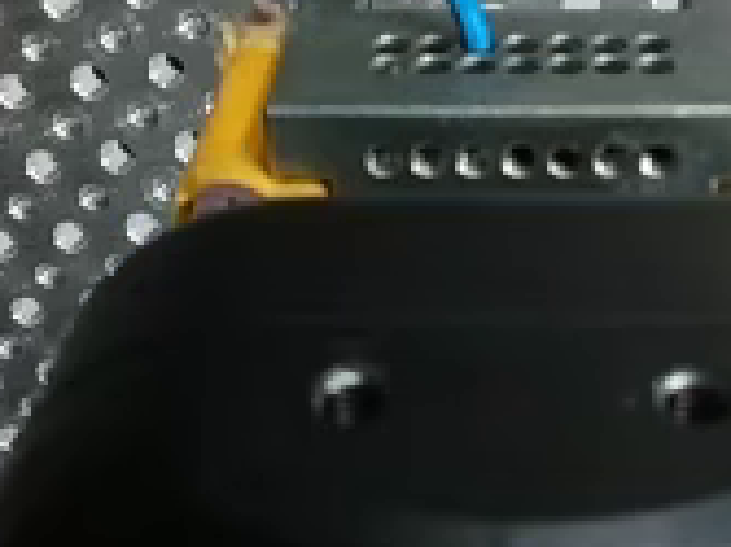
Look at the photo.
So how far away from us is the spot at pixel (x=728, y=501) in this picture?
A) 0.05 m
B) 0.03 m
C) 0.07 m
C
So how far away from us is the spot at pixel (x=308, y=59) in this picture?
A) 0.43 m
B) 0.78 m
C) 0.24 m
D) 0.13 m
D
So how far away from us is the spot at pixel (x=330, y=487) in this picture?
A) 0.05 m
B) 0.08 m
B
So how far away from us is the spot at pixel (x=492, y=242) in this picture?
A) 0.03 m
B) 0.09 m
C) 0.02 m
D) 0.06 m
B
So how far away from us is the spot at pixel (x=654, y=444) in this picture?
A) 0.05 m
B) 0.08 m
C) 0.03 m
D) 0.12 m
B
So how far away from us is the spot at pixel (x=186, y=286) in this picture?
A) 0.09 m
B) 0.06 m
A
